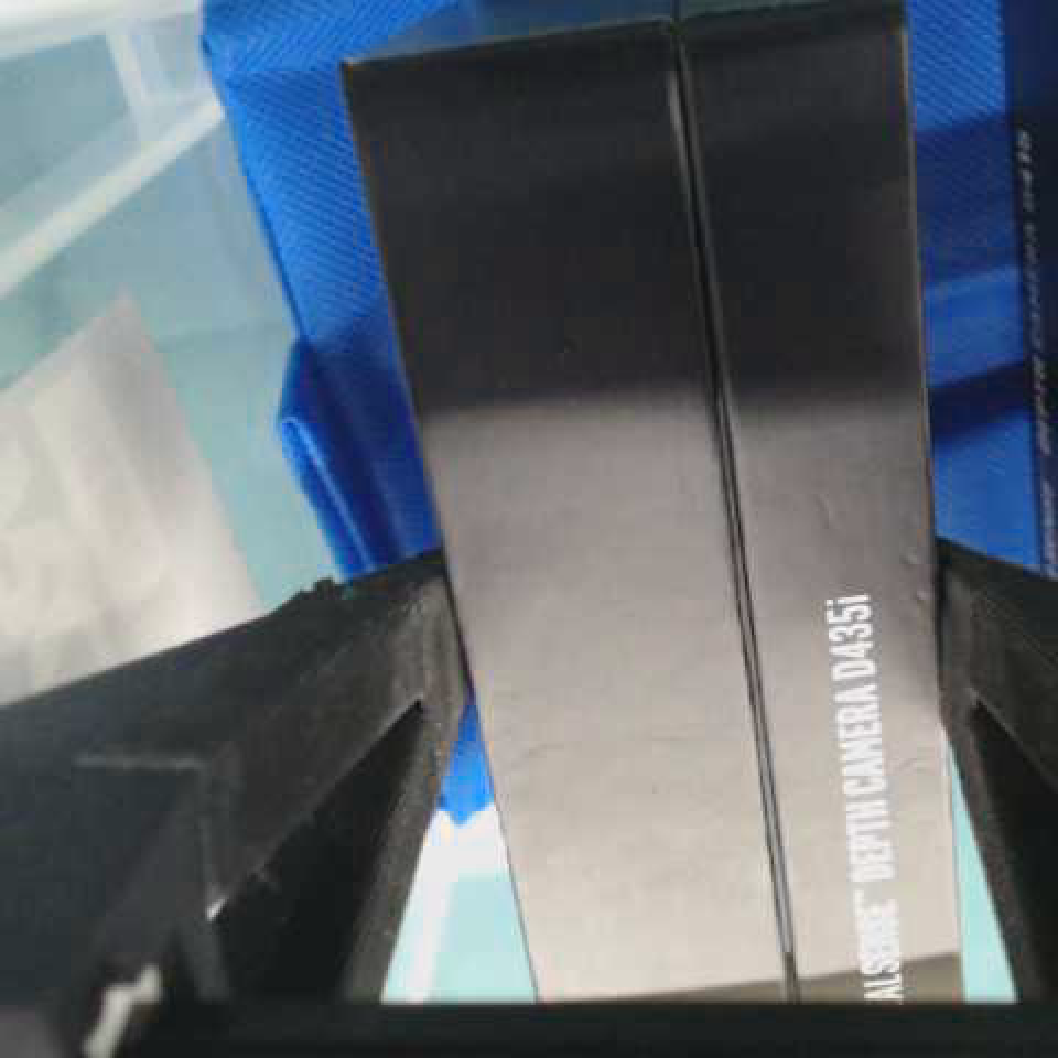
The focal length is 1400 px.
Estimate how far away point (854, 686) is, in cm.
14.8
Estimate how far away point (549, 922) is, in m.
0.160
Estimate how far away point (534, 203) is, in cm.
12.2
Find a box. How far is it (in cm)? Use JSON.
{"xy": [796, 87], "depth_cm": 11.8}
